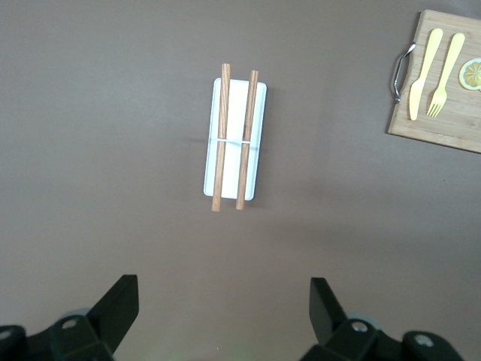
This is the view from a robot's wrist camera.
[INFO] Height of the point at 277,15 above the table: 0.0 cm
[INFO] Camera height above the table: 61.4 cm
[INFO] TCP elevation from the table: 46.0 cm
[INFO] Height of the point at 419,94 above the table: 1.9 cm
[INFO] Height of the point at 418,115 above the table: 1.6 cm
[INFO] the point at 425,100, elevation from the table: 1.8 cm
